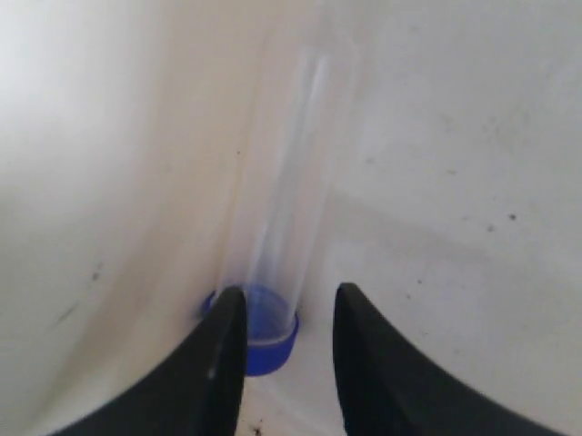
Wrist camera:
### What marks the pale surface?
Small dark specks

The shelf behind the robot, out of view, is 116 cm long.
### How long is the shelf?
The shelf is 116 cm long.

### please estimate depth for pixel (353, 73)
13.8 centimetres.

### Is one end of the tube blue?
Yes, the end nearest the gripper is blue.

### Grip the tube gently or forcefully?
Gently

